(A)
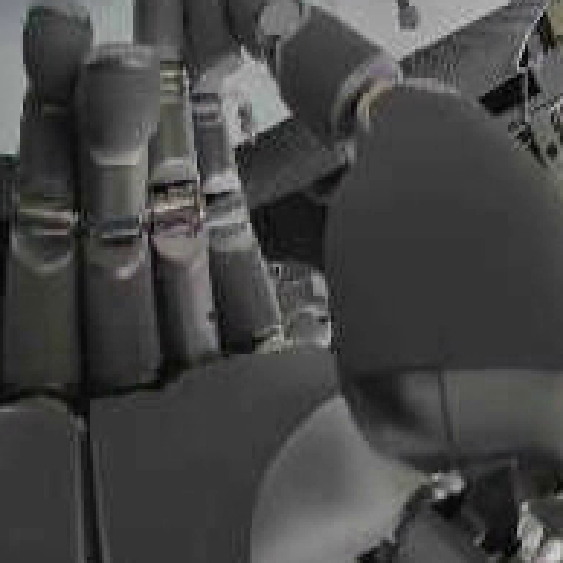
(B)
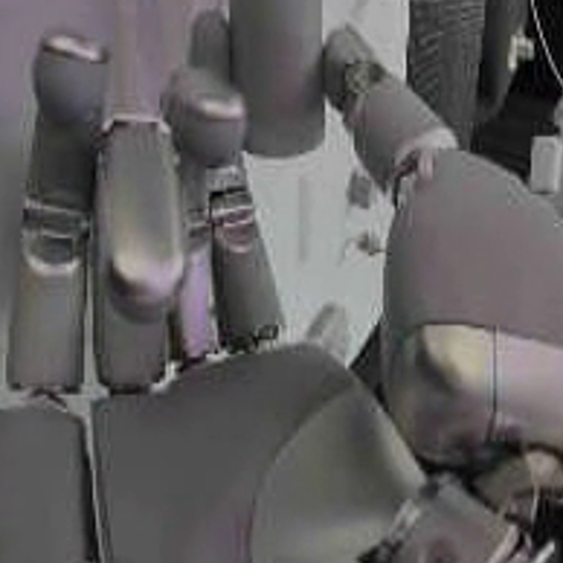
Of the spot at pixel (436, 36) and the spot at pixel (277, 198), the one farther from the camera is the spot at pixel (436, 36).
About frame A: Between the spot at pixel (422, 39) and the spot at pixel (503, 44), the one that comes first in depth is the spot at pixel (422, 39).
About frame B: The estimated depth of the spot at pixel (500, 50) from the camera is 107.2 centimetres.
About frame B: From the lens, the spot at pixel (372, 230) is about 33.7 centimetres away.
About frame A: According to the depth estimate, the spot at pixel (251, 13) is 9.2 centimetres from the camera.
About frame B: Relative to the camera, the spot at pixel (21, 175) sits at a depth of 10.6 centimetres.
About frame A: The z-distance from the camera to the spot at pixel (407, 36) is 26.9 centimetres.
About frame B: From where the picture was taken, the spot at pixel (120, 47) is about 11.4 centimetres away.
